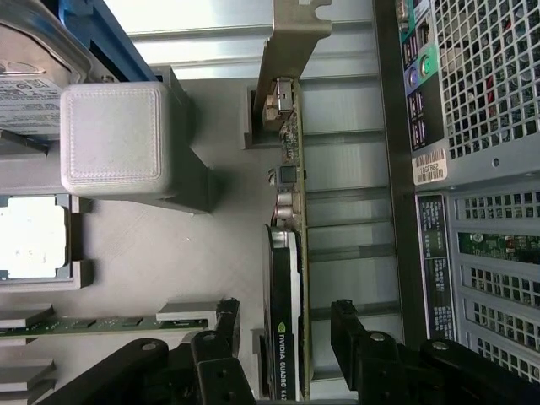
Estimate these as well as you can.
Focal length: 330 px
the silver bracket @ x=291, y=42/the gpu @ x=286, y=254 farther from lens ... the gpu
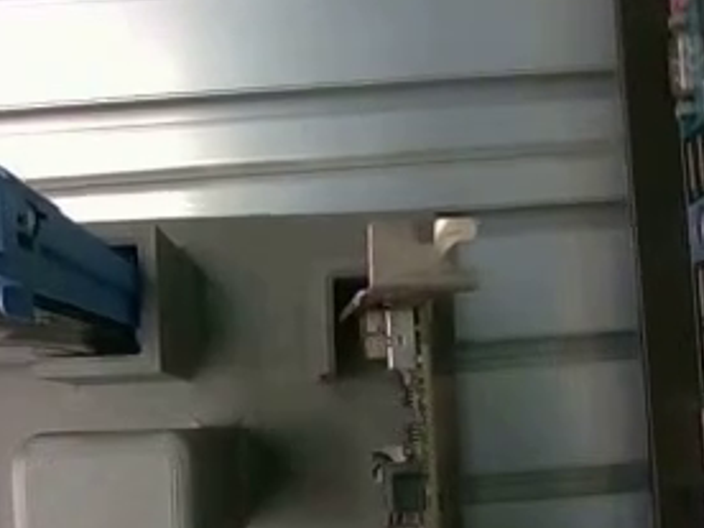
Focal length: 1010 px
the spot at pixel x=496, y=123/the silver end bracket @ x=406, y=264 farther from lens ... the spot at pixel x=496, y=123
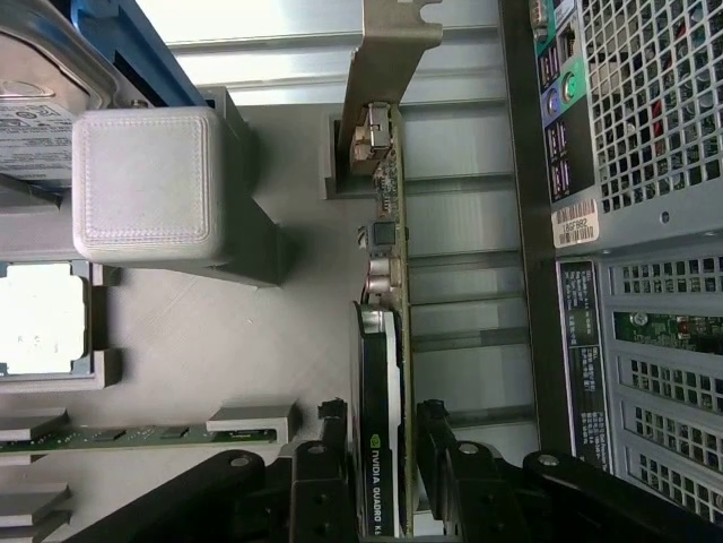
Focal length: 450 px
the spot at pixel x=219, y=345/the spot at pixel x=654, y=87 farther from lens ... the spot at pixel x=219, y=345
